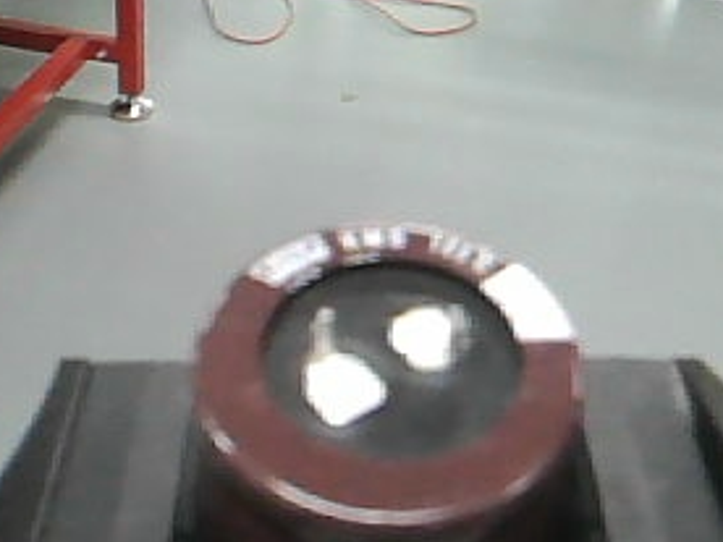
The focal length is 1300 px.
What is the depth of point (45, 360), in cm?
174.8
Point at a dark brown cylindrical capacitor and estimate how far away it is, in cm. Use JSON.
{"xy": [389, 407], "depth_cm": 9.4}
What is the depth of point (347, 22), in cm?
271.9
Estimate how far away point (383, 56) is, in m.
2.596
